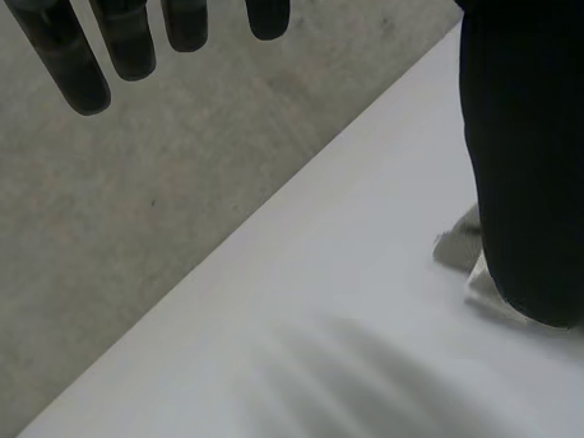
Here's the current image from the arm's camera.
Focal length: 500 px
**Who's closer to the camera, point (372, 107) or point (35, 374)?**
point (35, 374)

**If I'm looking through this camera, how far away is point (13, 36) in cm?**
~55.4 cm

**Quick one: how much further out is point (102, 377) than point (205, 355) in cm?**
~11.4 cm

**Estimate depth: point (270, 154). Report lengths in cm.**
~68.9 cm

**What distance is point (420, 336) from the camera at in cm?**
~30.3 cm

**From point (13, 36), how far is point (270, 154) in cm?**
~33.6 cm

